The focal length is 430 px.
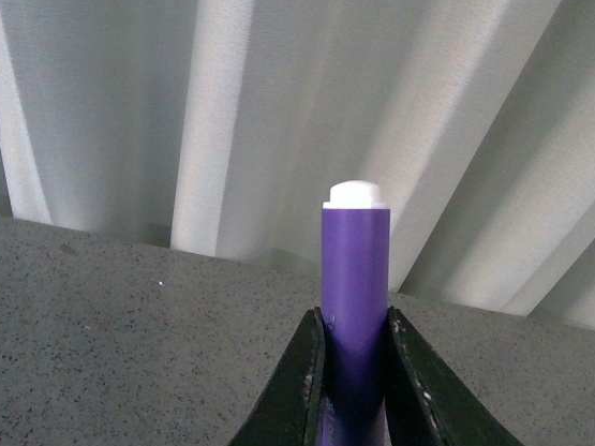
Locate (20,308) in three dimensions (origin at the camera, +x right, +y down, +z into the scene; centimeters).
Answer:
(-20.0, 6.2, 31.1)

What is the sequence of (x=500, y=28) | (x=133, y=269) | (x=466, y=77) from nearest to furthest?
(x=500, y=28) < (x=466, y=77) < (x=133, y=269)

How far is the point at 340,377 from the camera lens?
87 millimetres

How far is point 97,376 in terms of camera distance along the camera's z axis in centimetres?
28.2

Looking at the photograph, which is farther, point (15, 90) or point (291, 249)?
point (291, 249)

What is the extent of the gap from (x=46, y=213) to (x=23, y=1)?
17.4 centimetres

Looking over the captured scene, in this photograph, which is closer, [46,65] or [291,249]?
[46,65]

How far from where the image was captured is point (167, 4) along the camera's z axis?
315 mm

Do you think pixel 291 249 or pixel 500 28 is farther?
pixel 291 249

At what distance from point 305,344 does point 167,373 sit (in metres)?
0.247

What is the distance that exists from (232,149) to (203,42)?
7.8 cm

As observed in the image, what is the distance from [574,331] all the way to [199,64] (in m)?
0.479

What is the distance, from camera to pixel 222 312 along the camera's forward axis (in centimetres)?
35.7

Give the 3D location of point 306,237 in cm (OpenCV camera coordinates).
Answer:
(0.9, 1.6, 45.4)

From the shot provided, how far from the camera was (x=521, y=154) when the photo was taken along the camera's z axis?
367mm

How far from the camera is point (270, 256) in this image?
44.4cm

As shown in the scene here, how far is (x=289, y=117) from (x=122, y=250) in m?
0.191

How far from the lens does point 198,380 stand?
30.0 cm

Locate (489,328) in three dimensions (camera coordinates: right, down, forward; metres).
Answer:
(0.200, 0.110, 0.434)

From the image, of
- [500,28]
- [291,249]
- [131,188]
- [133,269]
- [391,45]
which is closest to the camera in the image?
[500,28]

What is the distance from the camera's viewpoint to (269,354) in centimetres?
33.4

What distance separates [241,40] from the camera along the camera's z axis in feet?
0.935

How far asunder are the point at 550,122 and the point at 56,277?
41.9 centimetres
